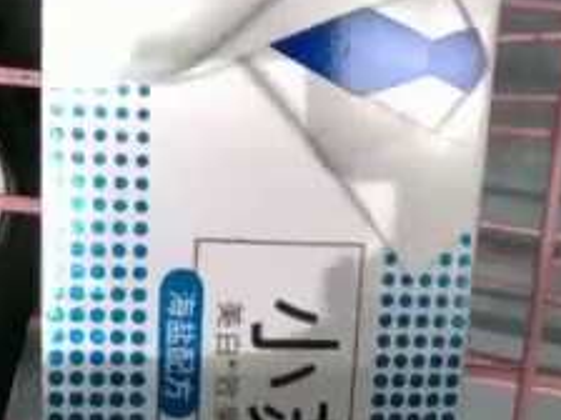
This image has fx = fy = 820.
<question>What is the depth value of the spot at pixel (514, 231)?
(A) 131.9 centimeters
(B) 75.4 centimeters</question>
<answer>B</answer>
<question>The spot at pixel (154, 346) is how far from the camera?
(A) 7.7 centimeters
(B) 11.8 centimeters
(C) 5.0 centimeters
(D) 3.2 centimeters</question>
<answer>B</answer>
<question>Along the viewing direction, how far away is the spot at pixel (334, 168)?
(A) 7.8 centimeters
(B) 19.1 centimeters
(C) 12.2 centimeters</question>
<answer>C</answer>
